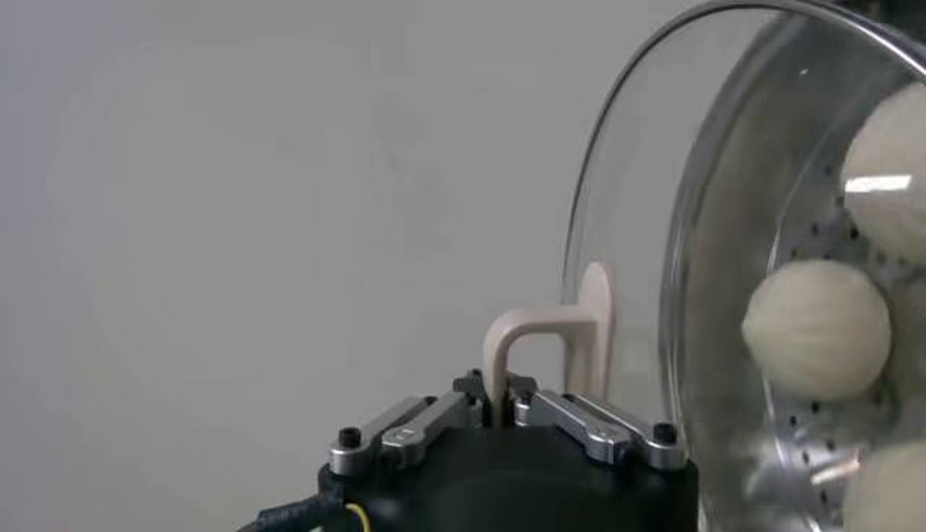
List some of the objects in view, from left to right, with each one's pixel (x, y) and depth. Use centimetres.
1. white steamed bun: [819, 328], 23.8 cm
2. white steamed bun: [884, 165], 18.3 cm

